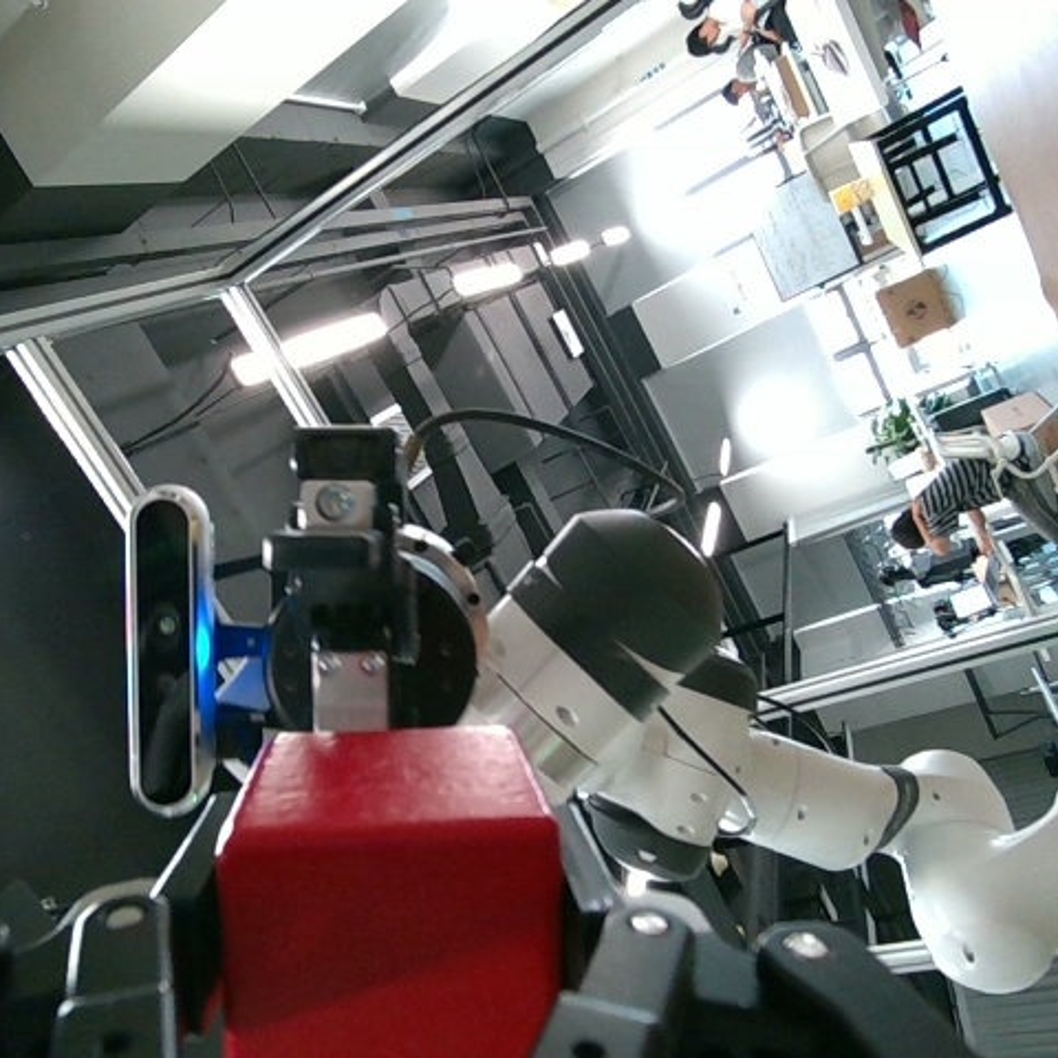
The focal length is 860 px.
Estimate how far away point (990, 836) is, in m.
0.710
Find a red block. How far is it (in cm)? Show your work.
Pixel: (393, 904)
Edge pixels: (219, 892), (560, 892)
Apparent size = 560 - 219 = 341 px
True size ~ 5.1 cm
Depth = focal length * true size / apparent size = 860 * 5.1 / 341 = 12.9 cm
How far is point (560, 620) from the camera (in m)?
0.390
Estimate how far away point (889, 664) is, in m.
1.461
